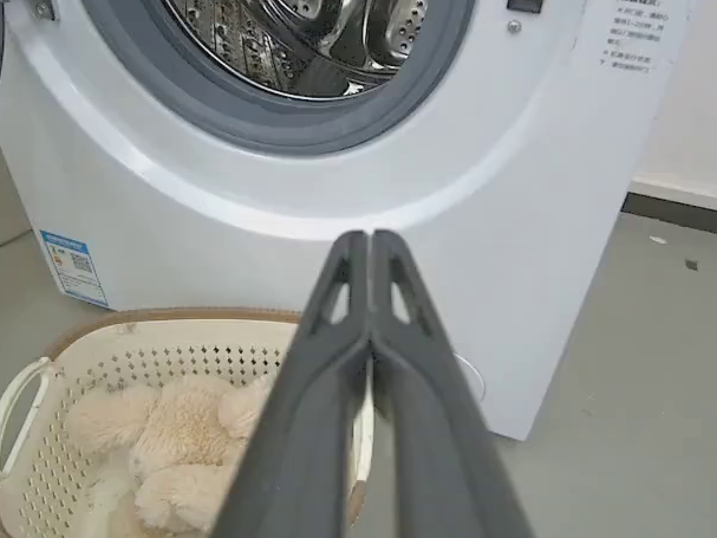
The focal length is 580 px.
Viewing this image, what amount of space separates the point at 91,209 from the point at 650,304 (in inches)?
29.54

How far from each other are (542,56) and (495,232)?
14.4 cm

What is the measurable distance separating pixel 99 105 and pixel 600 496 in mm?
647

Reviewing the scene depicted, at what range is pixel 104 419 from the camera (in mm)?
539

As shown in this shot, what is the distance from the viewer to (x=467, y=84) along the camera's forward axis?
414 millimetres

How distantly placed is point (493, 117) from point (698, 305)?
0.595 meters

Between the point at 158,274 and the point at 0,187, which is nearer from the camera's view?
the point at 158,274

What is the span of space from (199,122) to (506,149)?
275mm

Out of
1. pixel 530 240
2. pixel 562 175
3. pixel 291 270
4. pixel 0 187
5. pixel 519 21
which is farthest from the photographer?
pixel 0 187

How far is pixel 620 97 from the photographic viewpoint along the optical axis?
1.195 feet

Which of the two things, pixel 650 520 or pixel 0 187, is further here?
pixel 0 187

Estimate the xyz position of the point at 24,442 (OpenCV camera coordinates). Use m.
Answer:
(-0.280, 0.145, 0.495)

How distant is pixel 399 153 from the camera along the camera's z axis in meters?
0.470

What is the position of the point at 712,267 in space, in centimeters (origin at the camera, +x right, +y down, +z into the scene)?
(55.2, -0.2, 90.3)

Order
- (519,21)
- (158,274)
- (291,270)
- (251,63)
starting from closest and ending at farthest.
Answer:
(519,21)
(291,270)
(158,274)
(251,63)

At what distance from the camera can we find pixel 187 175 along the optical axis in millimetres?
566

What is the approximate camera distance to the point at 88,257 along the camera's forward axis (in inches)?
27.11

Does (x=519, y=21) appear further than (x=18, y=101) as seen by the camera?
No

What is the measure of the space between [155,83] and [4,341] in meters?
0.450

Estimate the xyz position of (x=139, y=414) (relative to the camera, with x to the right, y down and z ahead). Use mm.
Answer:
(-201, 132, 544)

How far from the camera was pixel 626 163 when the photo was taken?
39.3cm

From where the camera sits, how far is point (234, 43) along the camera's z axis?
0.752 metres

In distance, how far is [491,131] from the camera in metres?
0.430
